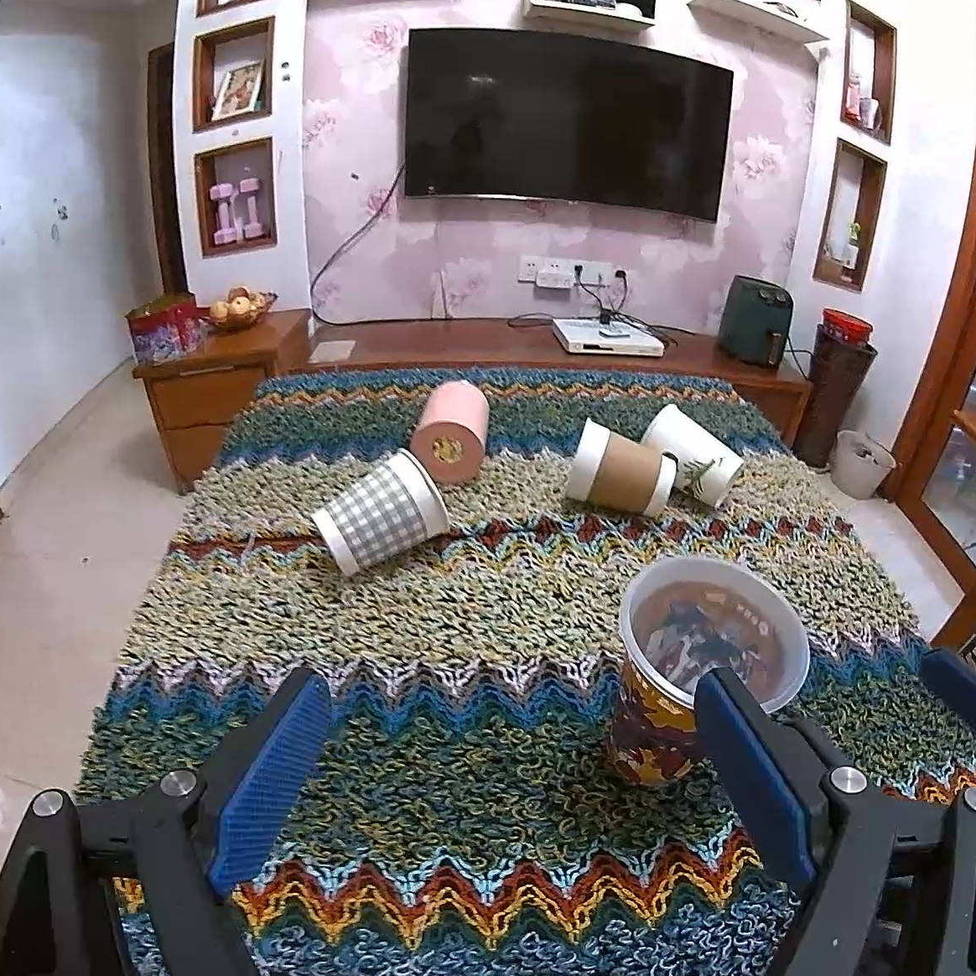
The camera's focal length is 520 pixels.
Which one is closer to the lens, the cup located at <391, 510> or the zigzag knitted cloth located at <465, 885>, in this image?
[A] the zigzag knitted cloth [B] the cup

A

Determine the length of the cup located at <391, 510>.
[A] 0.086 meters [B] 0.141 meters

A

Range to the wall-mounted television located at <507, 112>?
[A] 2.486 meters [B] 1.207 meters

B

Before the grasp: does the cup located at <391, 510> fit within a 0.1 meters grip aperture?
[A] Yes [B] No

A

